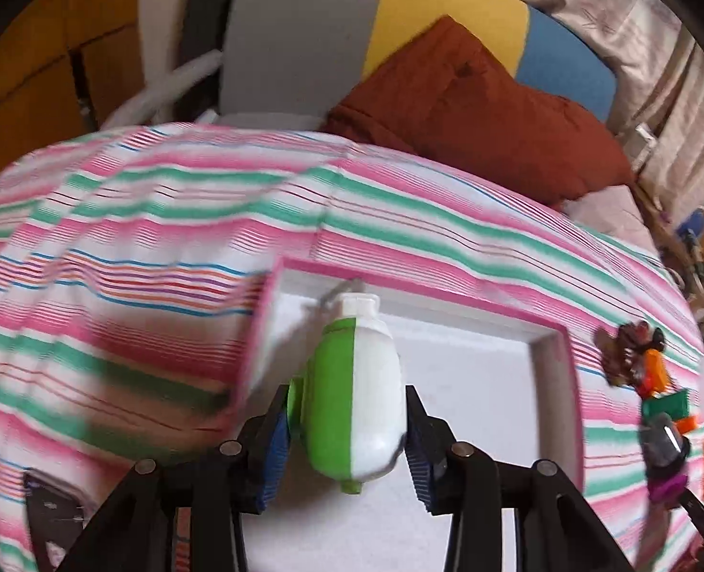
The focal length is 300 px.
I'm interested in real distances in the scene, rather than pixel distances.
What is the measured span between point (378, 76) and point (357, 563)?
0.452 meters

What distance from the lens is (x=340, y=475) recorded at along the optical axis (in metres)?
0.078

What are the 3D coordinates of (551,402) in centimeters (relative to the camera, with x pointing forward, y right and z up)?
(14.5, 12.8, -7.0)

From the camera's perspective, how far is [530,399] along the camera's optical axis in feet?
0.498

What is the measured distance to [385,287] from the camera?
0.149 m

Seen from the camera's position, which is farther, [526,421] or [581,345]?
[581,345]

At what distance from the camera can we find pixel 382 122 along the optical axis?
32.7 cm

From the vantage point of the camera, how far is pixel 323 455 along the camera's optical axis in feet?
0.260

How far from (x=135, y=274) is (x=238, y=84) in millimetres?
720

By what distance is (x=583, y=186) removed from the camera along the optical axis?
34.2 centimetres

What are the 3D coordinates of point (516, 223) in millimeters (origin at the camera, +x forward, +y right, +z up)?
(252, 160, 64)

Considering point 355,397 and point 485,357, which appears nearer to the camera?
point 355,397

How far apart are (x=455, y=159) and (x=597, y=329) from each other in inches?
10.05

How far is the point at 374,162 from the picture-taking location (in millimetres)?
247

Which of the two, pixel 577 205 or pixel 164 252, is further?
pixel 577 205

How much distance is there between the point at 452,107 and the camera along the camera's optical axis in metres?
0.307

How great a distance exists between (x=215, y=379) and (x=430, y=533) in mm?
132
